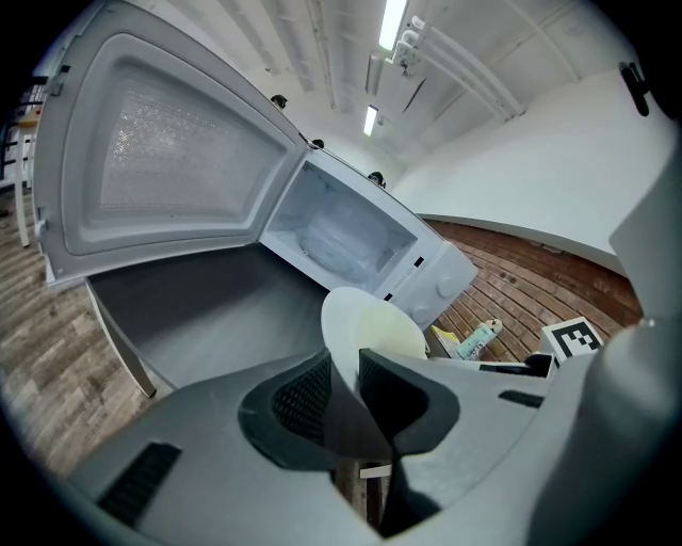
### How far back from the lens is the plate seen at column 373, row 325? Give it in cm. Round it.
15 cm

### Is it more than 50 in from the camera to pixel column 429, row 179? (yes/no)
yes

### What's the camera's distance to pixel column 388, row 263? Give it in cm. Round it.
39 cm

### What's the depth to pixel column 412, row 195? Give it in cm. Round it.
233 cm

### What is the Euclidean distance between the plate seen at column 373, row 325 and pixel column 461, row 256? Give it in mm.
252 mm

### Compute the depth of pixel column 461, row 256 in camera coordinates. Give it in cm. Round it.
27 cm

